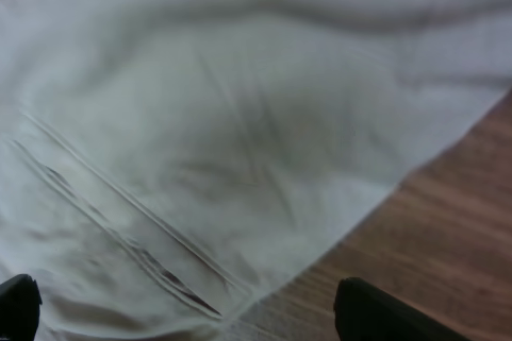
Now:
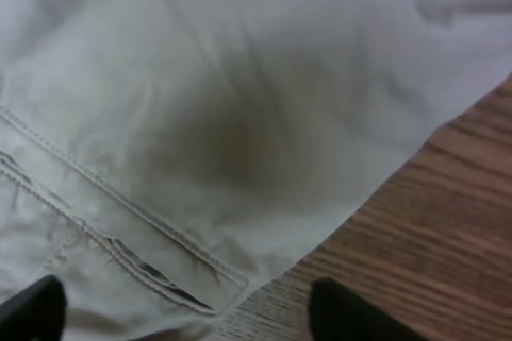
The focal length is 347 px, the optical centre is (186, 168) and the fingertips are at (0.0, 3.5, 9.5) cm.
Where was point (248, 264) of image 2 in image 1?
[252, 277]
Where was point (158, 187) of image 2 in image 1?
[182, 208]
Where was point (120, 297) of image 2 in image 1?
[142, 300]
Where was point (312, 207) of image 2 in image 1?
[307, 231]
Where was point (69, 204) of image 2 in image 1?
[105, 217]
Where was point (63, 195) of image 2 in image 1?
[100, 209]
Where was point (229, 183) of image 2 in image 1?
[239, 206]
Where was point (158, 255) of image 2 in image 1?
[177, 264]
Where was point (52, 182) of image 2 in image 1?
[93, 197]
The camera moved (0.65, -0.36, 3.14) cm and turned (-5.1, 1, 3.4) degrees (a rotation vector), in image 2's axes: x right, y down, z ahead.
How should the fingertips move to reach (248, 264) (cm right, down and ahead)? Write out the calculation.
Match in image 1: (252, 277)
Lens distortion: small
With the camera's turn undone = (252, 277) rotated by (5.1, -1, -3.4) degrees = (250, 240)
Shift in y = 240 - 264 = -24 px
Pixels from centre = 240 - 168 = 72 px
Depth = (focal length * move down - pixels from centre * move ahead) / shift = (347 * (-0.36) - 72 * 3.14) / (-24) = (-124.92 - 226.08) / (-24) = -351 / (-24) = 14.6 cm
Right of the camera = (x - centre x) * depth / focal length = (248 - 186) * 14.6 / 347 = 2.6 cm
Down from the camera = (y - centre y) * depth / focal length = (264 - 168) * 14.6 / 347 = 4.0 cm
Offset = (right, down, depth) - fingertips = (2.6, 4.0, 14.6) - (0.0, 3.5, 9.5) = (2.6, 0.5, 5.1) cm
Between the fingers? no
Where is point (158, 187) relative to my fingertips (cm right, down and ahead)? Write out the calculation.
Match in image 1: (182, 208)
Lens distortion: small
With the camera's turn undone = (182, 208) rotated by (5.1, -1, -3.4) degrees = (177, 177)
Shift in x = 177 - 158 = 19 px
Pixels from centre = 177 - 186 = -9 px
Depth = (focal length * move right - pixels from centre * move ahead) / shift = (347 * 0.65 - (-9) * 3.14) / 19 = (225.55 - (-28.26)) / 19 = 253.81 / 19 = 13.4 cm
Right of the camera = (x - centre x) * depth / focal length = (158 - 186) * 13.4 / 347 = -1.1 cm
Down from the camera = (y - centre y) * depth / focal length = (187 - 168) * 13.4 / 347 = 0.7 cm
Offset = (right, down, depth) - fingertips = (-1.1, 0.7, 13.4) - (0.0, 3.5, 9.5) = (-1.1, -2.8, 3.9) cm
Between the fingers? no
